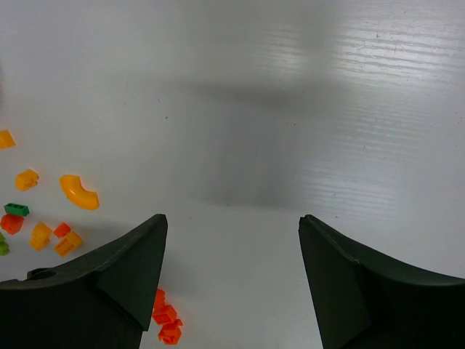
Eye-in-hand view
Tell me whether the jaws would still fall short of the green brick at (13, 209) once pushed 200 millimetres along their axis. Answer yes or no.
no

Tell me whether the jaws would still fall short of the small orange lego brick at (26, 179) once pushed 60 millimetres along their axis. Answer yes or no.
yes

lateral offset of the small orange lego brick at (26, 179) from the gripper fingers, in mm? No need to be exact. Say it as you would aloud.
left: two hundred five millimetres

